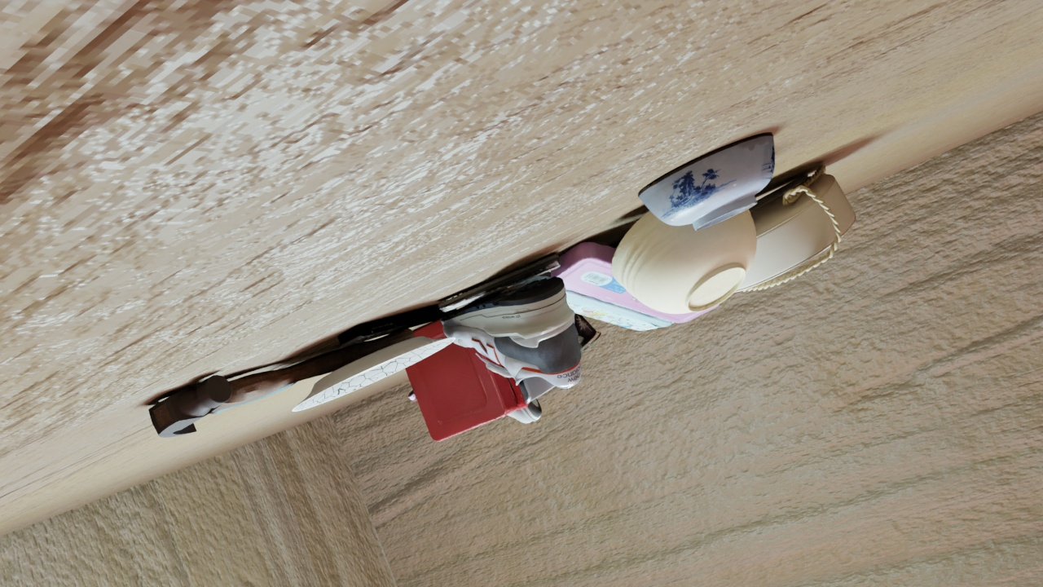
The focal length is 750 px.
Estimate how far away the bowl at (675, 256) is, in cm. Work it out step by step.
Edge pixels: (611, 260), (753, 259)
True size across the line of sight ~ 14.0 cm
Apparent size = sqrt((753 - 611)**2 + (260 - 259)**2) = 142 px
Distance = focal length * true size / apparent size = 750 * 14.0 / 142 = 73.9 cm
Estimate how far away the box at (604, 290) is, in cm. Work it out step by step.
Edge pixels: (551, 274), (705, 312)
True size across the line of sight ~ 18.7 cm
Apparent size = sqrt((705 - 551)**2 + (312 - 274)**2) = 159 px
Distance = focal length * true size / apparent size = 750 * 18.7 / 159 = 88.2 cm
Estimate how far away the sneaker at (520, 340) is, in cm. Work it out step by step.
Edge pixels: (445, 334), (565, 291)
True size across the line of sight ~ 14.3 cm
Apparent size = sqrt((565 - 445)**2 + (334 - 291)**2) = 127 px
Distance = focal length * true size / apparent size = 750 * 14.3 / 127 = 84.4 cm
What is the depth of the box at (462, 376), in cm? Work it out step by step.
Edge pixels: (436, 321), (477, 426)
True size across the line of sight ~ 15.5 cm
Apparent size = sqrt((477 - 436)**2 + (426 - 321)**2) = 113 px
Distance = focal length * true size / apparent size = 750 * 15.5 / 113 = 102.9 cm
